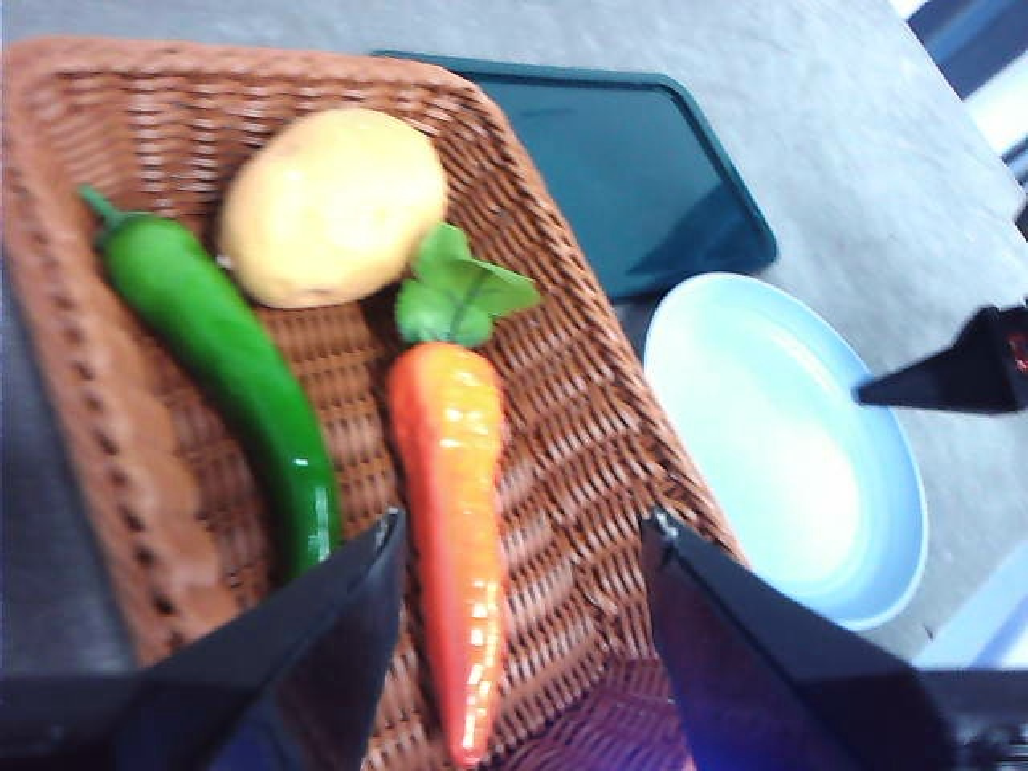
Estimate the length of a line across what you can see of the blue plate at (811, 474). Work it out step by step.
Actual size ≈ 21.0 cm
Edge pixels: (703, 277), (893, 615)
Apparent size = sqrt((893 - 703)^2 + (615 - 277)^2) = 388 px
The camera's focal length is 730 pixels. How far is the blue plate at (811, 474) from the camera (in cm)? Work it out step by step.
Depth = focal length * actual size / apparent size = 730 * 21.0 / 388 = 39.5 cm
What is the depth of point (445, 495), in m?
0.252
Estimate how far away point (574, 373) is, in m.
0.305
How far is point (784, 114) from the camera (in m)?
0.623
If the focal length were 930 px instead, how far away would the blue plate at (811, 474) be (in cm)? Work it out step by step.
Depth = focal length * actual size / apparent size = 930 * 21.0 / 388 = 50.3 cm
